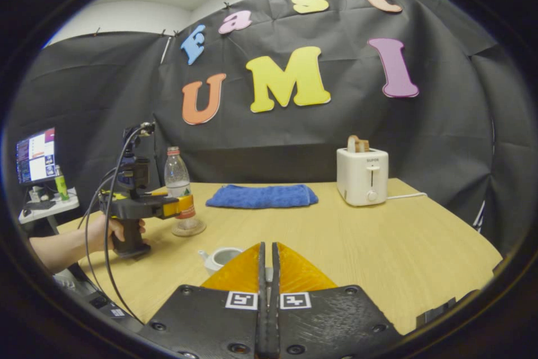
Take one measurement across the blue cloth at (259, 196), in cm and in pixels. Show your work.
Physical size ≈ 35.6 cm
Opposite edges: (213, 196), (316, 196)
Size in pixels = 316 − 213 = 103 px
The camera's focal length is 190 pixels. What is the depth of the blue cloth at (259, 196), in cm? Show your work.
Depth = focal length × physical size ÷ size in pixels = 190 × 35.6 ÷ 103 = 65.7 cm
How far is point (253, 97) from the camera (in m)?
0.829
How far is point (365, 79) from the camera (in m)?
0.574
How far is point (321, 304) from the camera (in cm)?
6.0
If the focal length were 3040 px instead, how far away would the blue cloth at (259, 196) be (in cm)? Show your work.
Depth = focal length × physical size ÷ size in pixels = 3040 × 35.6 ÷ 103 = 1050.7 cm
